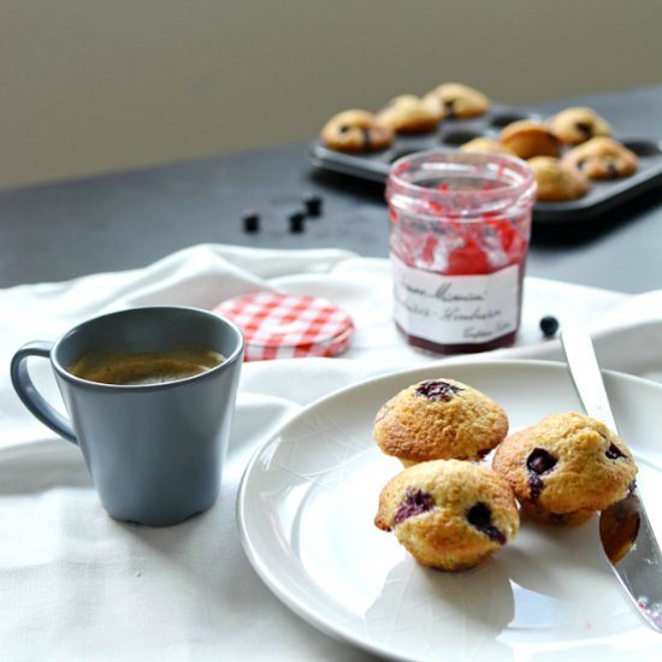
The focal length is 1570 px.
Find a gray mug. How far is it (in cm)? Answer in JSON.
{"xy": [143, 419], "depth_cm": 66.5}
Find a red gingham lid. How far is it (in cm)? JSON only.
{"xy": [288, 325], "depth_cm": 86.9}
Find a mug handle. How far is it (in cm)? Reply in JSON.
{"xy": [33, 391], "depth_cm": 70.9}
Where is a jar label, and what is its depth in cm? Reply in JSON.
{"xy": [455, 303], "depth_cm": 83.8}
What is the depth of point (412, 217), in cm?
85.2
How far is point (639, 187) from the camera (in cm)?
105.9
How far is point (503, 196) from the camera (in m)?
0.843
